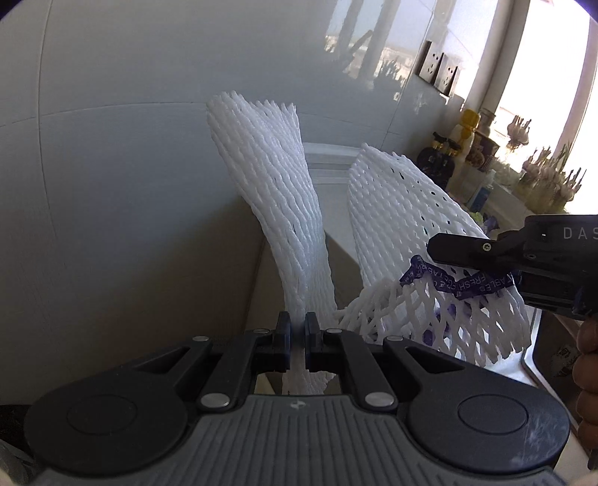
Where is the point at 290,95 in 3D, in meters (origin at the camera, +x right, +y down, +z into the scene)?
(-0.008, -0.239, 0.367)

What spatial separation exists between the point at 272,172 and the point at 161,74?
0.859ft

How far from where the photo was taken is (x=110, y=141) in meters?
0.27

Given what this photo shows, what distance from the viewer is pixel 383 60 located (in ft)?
1.31

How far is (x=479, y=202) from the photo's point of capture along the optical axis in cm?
59.3

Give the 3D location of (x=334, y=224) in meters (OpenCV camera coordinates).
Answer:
(0.047, -0.036, 0.335)

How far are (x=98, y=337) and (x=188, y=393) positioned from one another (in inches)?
20.81

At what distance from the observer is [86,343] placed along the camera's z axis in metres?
0.41

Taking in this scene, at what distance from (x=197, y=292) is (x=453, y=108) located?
2.607 ft

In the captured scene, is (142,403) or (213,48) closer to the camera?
(142,403)

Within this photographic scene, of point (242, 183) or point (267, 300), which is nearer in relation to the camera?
point (242, 183)

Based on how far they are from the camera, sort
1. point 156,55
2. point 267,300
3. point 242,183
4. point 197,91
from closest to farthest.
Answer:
point 242,183 < point 156,55 < point 197,91 < point 267,300

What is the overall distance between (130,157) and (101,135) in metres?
0.05

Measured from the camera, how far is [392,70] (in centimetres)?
42.2

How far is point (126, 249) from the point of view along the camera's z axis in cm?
37.3

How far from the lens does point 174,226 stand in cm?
40.3

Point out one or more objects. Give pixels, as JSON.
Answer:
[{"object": "purple printed band", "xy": [464, 286]}, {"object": "fine-mesh white foam sleeve", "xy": [272, 194]}]

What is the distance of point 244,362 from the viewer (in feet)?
0.25
